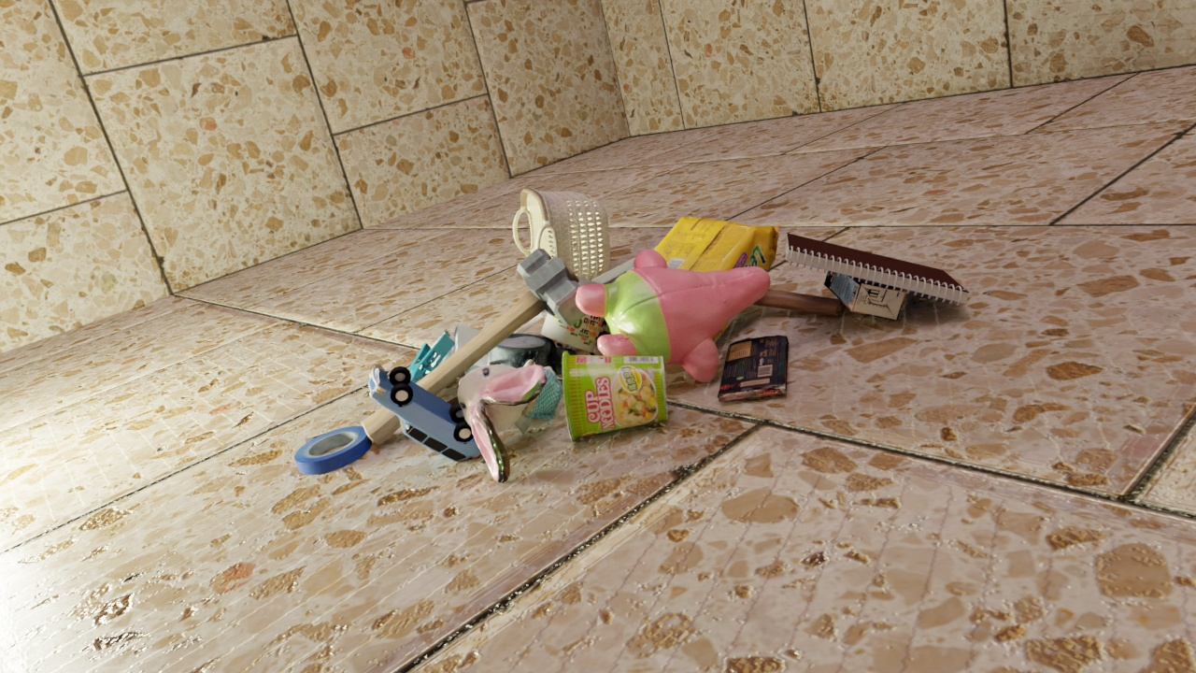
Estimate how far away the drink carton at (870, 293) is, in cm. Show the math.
Endpoints: (824, 283), (903, 304)
Actual size ~ 10.5 cm
Size in the image = sqrt((903 - 824)**2 + (304 - 283)**2) = 82 px
Focal length ~ 860 px
Distance from the camera = focal length * actual size / size in the image = 860 * 10.5 / 82 = 110.1 cm
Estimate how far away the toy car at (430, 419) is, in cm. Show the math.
Endpoints: (370, 373), (479, 455)
Actual size ~ 15.1 cm
Size in the image = sqrt((479 - 370)**2 + (455 - 373)**2) = 136 px
Distance from the camera = focal length * actual size / size in the image = 860 * 15.1 / 136 = 95.5 cm
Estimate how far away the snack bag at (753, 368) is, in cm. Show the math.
Endpoints: (722, 368), (788, 368)
Actual size ~ 7.5 cm
Size in the image = 788 - 722 = 66 px
Distance from the camera = focal length * actual size / size in the image = 860 * 7.5 / 66 = 97.7 cm
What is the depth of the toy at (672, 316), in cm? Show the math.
Endpoints: (576, 302), (770, 283)
Actual size ~ 23.3 cm
Size in the image = sqrt((770 - 576)**2 + (302 - 283)**2) = 195 px
Distance from the camera = focal length * actual size / size in the image = 860 * 23.3 / 195 = 102.8 cm
